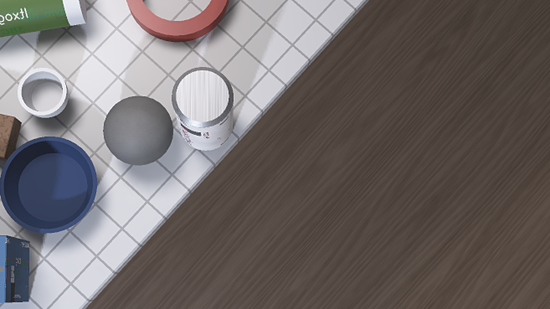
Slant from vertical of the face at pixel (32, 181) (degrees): 90
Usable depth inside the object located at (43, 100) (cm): 2.9
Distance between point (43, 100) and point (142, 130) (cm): 12.6
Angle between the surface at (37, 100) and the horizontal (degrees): 1
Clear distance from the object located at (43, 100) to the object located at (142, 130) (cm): 4.4
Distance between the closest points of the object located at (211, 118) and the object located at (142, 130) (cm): 0.5
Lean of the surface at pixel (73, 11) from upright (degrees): 37
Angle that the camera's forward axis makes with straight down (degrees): 9
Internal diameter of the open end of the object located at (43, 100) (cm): 4.0
